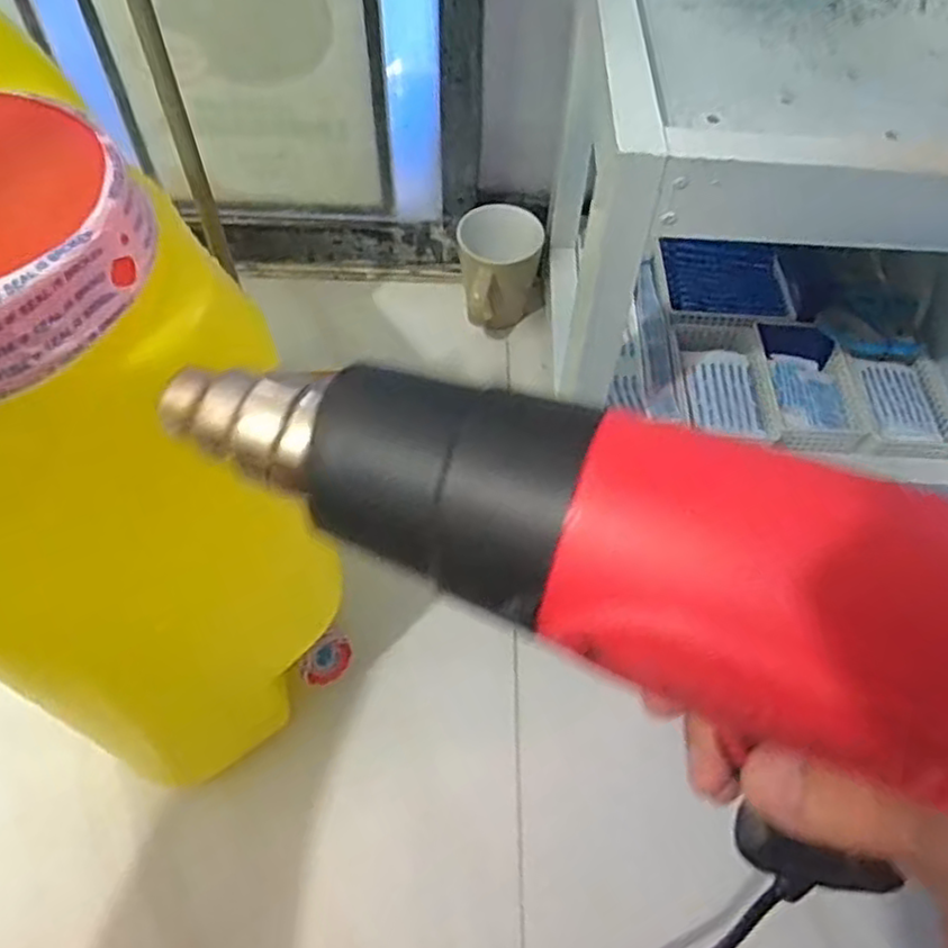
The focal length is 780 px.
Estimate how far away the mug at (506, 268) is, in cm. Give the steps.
Edge pixels: (500, 203), (500, 333)
Real span ≈ 12.5 cm
Span in pixels = 333 − 203 = 130 px
Depth = focal length × real span ÷ span in pixels = 780 × 12.5 ÷ 130 = 75.0 cm
